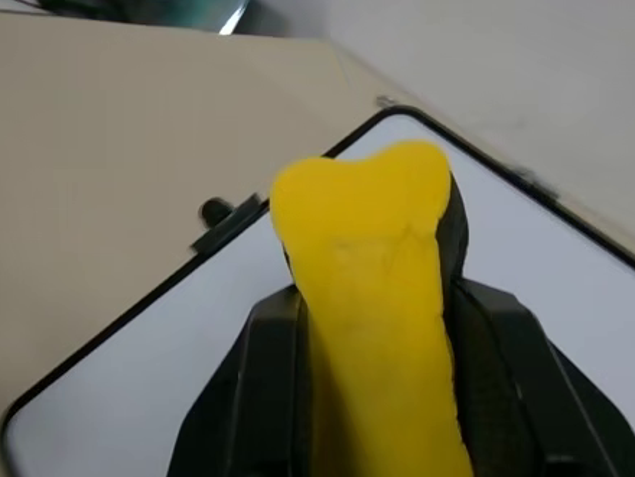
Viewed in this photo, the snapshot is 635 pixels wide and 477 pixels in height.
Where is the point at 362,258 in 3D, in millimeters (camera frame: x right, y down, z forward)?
(7, 3, 88)

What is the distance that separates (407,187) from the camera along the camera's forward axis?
92mm

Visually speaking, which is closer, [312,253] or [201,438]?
[201,438]

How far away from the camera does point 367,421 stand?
8.5 centimetres

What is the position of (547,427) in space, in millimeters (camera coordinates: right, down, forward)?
(26, 21, 62)

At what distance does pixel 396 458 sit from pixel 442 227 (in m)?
0.036

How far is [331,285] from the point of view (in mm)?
88

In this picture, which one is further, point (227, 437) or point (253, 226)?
point (253, 226)

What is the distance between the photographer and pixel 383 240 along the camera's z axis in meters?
0.088

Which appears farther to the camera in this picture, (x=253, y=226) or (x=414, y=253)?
(x=253, y=226)

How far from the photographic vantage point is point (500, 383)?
0.227 feet

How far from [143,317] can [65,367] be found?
3.2cm

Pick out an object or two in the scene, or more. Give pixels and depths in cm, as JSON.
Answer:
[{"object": "eraser", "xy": [377, 340], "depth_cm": 8.5}]

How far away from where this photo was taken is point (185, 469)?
63 mm

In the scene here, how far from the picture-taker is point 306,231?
0.091 metres

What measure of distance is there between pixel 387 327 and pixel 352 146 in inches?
5.54

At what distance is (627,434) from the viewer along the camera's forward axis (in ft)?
0.211

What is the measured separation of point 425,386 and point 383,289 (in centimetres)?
1.6
